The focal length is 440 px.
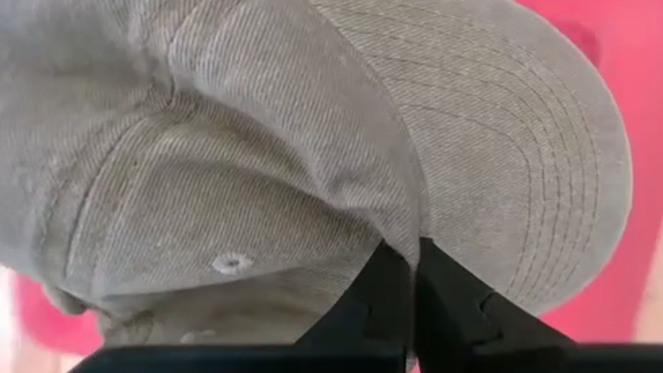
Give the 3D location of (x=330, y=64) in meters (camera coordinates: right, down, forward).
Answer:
(0.000, -0.029, 0.102)

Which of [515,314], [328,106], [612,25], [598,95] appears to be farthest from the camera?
[612,25]

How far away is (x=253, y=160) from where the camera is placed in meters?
0.106

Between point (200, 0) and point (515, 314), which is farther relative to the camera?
point (200, 0)

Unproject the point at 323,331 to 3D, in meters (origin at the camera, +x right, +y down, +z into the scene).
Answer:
(-0.001, 0.021, 0.063)

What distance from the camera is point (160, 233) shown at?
0.108 meters

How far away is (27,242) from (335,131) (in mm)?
80

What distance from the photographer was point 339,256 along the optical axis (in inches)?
4.25

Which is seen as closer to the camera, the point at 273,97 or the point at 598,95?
the point at 273,97

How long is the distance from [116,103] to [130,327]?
0.193 ft

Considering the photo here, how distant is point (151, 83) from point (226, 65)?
2.2cm

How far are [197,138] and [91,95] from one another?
29 mm

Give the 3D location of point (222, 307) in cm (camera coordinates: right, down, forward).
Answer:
(-2.9, 3.2, 11.8)

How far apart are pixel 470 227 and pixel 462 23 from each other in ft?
0.185

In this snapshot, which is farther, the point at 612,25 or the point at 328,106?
the point at 612,25

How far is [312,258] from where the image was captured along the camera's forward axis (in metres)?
0.109

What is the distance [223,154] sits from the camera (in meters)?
0.106

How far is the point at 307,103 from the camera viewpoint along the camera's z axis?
0.320ft

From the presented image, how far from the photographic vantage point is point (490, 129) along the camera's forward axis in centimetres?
11.7

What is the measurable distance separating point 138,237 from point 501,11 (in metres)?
0.109

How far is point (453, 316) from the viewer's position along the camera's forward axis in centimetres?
6.4

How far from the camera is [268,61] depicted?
0.322 ft

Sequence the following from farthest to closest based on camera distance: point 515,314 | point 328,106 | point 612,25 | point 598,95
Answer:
1. point 612,25
2. point 598,95
3. point 328,106
4. point 515,314
